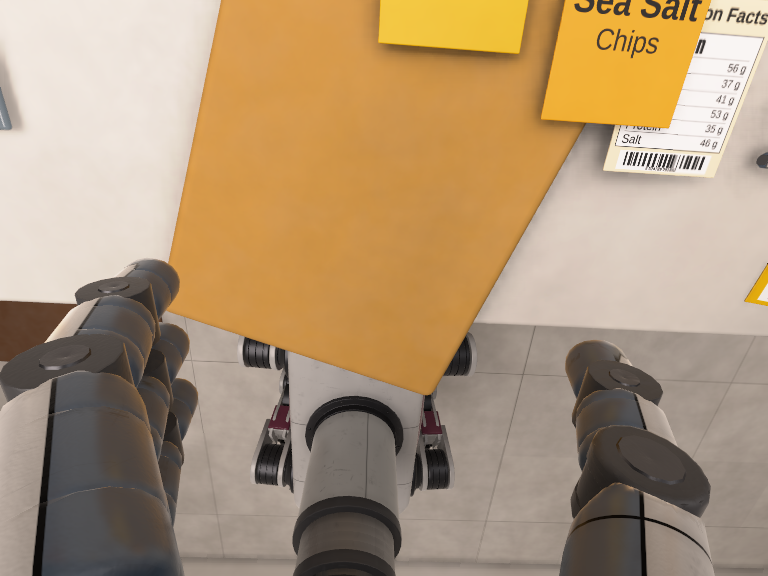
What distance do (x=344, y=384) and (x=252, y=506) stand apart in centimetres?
130.1

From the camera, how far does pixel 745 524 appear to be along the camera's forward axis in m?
1.75

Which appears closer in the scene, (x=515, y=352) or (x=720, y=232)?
(x=720, y=232)

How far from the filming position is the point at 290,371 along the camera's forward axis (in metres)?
0.71

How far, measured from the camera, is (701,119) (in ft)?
1.12

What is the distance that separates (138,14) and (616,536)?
0.47 metres

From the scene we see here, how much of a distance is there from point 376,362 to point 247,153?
26.3 cm

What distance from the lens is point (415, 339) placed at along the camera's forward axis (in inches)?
17.16

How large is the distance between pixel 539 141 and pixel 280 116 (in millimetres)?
241

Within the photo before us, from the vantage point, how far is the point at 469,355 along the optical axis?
765 millimetres

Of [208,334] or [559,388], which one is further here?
[559,388]

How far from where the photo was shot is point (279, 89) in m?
0.33

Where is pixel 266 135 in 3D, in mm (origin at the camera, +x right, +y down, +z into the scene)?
(-108, -141, 347)

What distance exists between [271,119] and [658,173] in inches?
14.47

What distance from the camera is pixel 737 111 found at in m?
0.34

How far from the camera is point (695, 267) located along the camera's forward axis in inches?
17.14

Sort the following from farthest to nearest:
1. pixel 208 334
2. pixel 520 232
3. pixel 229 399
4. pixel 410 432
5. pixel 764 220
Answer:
pixel 229 399 > pixel 208 334 > pixel 410 432 > pixel 764 220 > pixel 520 232

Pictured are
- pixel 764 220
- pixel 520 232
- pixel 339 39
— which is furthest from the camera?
pixel 764 220

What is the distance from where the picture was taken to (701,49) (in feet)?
1.05

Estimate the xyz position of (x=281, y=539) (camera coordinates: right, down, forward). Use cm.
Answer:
(-47.0, 115.4, 172.6)

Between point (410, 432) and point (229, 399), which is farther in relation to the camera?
point (229, 399)

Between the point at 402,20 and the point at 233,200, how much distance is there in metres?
0.22

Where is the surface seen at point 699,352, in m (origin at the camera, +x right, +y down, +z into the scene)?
(1.146, 0.234, 1.367)
